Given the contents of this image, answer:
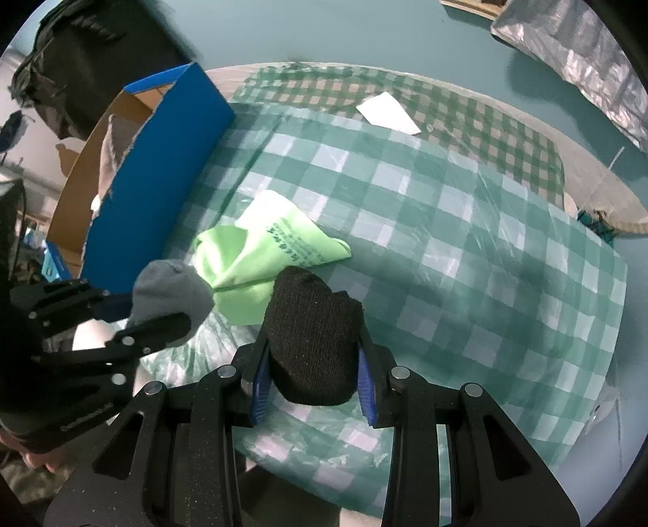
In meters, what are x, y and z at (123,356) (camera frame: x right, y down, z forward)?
(-0.097, 0.048, 0.093)

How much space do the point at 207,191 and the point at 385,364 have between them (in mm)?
284

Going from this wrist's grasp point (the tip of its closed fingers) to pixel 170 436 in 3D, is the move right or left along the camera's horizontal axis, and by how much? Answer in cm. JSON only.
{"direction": "left", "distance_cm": 4.5}

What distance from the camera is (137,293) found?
12.1 centimetres

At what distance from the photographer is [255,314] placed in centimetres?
23.4

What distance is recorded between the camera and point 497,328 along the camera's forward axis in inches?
7.02

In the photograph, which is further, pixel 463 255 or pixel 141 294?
pixel 463 255

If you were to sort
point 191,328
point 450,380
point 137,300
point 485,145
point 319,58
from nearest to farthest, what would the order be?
point 137,300 < point 191,328 < point 450,380 < point 485,145 < point 319,58

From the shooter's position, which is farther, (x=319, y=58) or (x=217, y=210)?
(x=319, y=58)

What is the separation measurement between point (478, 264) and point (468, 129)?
23.80 inches

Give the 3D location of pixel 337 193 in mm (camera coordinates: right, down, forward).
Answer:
(24, -69, 243)

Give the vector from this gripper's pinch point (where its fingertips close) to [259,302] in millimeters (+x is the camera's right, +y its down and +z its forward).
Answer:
(-54, 2, 106)

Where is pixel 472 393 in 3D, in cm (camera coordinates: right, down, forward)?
(5.1, 4.2, 6.0)

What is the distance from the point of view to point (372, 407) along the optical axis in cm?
6.6

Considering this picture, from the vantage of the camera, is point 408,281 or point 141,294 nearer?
point 141,294

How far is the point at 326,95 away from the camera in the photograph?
0.698 metres

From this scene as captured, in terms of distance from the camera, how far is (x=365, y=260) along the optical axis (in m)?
0.223

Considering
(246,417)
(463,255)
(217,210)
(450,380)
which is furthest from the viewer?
(217,210)

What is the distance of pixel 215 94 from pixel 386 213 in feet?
0.861

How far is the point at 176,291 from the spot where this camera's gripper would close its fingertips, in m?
0.085

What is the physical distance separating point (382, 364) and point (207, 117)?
1.085 ft

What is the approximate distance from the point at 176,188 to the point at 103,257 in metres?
0.125

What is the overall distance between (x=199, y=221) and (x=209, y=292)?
0.156 metres

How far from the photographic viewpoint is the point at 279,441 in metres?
0.201

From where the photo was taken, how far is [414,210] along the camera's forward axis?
8.71 inches

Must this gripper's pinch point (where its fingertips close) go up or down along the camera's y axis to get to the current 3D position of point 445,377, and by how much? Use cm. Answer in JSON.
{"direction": "down", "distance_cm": 6.5}

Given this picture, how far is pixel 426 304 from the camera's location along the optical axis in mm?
201
